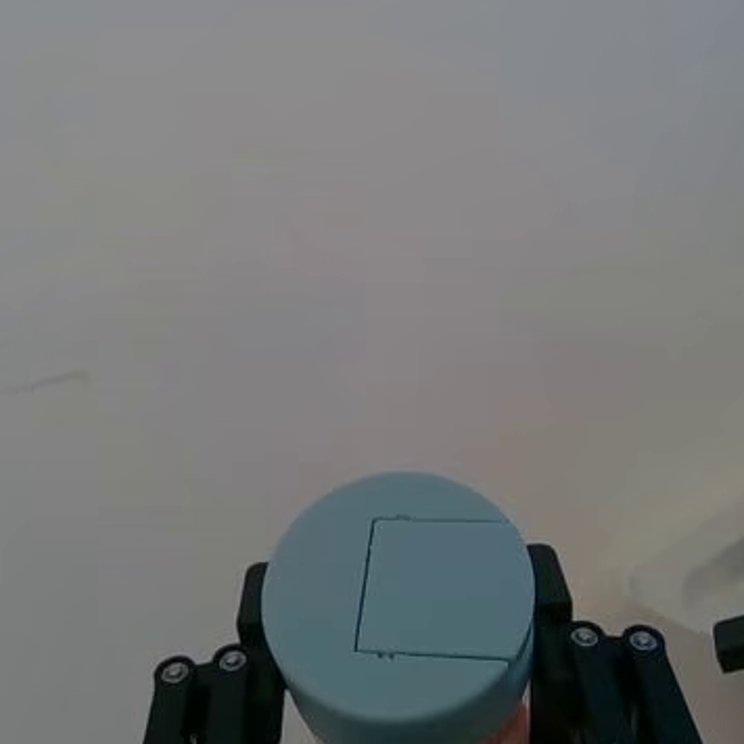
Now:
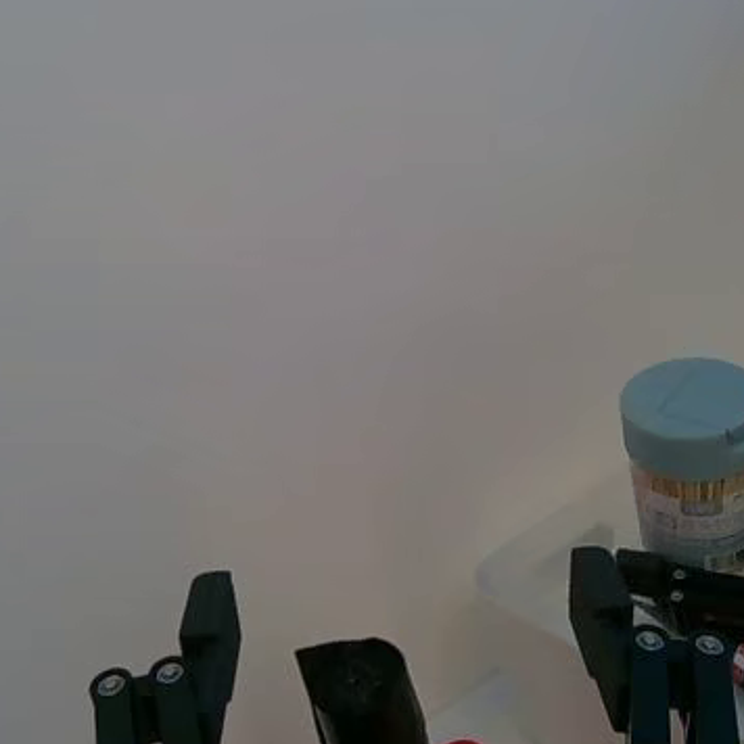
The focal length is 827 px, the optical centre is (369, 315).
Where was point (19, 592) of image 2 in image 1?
[214, 593]
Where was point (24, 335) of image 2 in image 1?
[214, 360]
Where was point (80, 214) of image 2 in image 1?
[260, 248]
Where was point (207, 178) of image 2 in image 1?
[370, 210]
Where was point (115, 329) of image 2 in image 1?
[292, 352]
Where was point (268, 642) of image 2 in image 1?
hidden
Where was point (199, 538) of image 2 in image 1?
hidden
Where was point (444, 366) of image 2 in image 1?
[590, 379]
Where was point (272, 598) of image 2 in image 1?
hidden
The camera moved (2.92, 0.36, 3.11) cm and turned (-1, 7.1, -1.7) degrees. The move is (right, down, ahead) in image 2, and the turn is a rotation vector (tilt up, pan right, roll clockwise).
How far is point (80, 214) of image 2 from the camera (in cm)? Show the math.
Match in image 1: (260, 248)
Lens distortion: small
Without the rotation = (260, 248) rotated by (1, -7.1, 1.7) degrees = (156, 227)
Shift in x = 156 − 80 = 76 px
Pixels from centre = 156 − 369 = -213 px
Depth = (focal length × move right − pixels from centre × move ahead) / shift = (827 × 2.92 − (-213) × 3.11) / 76 = (2414.84 − (-662.43)) / 76 = 3077.27 / 76 = 40.5 cm
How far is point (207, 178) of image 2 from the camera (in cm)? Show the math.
Match in image 1: (370, 210)
Lens distortion: small
Without the rotation = (370, 210) rotated by (1, -7.1, 1.7) degrees = (270, 193)
Shift in x = 270 − 207 = 63 px
Pixels from centre = 270 − 369 = -99 px
Depth = (focal length × move right − pixels from centre × move ahead) / shift = (827 × 2.92 − (-99) × 3.11) / 63 = (2414.84 − (-307.89)) / 63 = 2722.73 / 63 = 43.2 cm
